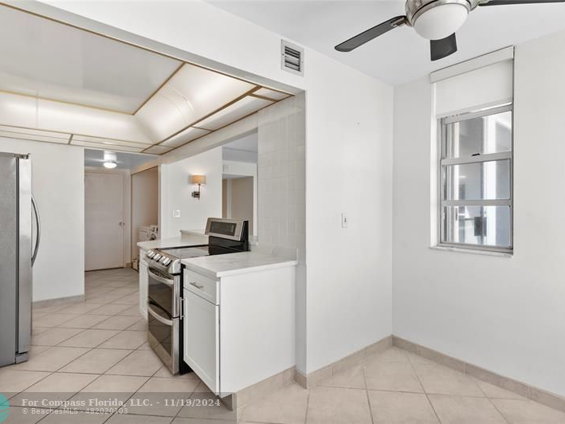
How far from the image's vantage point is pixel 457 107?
253cm

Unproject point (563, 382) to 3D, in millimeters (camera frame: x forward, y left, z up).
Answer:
(1960, -1832, -1115)

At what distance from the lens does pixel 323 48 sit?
7.58 ft

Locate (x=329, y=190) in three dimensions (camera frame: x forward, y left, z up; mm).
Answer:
(2452, -374, 166)

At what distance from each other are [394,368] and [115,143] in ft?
13.7

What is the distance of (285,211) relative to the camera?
250 centimetres

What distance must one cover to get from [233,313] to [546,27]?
2.75 m

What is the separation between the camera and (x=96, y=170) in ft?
22.1

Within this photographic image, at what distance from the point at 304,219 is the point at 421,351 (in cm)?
165

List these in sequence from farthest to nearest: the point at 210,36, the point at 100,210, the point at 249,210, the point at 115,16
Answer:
the point at 249,210 > the point at 100,210 > the point at 210,36 > the point at 115,16

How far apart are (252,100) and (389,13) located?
1139mm

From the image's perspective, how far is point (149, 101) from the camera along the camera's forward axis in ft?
12.0

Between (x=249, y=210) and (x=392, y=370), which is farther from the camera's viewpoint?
(x=249, y=210)

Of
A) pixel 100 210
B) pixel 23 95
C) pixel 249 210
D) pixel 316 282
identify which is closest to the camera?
pixel 316 282

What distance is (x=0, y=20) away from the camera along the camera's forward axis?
213 cm

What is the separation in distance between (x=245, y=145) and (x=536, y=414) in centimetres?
530

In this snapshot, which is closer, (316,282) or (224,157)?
(316,282)

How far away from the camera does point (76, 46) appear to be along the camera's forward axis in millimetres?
2460

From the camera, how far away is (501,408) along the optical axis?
6.54 feet

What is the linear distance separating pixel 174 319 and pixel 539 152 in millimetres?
2855

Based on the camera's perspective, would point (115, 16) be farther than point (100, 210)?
No

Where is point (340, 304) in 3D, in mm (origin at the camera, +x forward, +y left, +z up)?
(2543, -480, -753)

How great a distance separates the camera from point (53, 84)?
324 cm
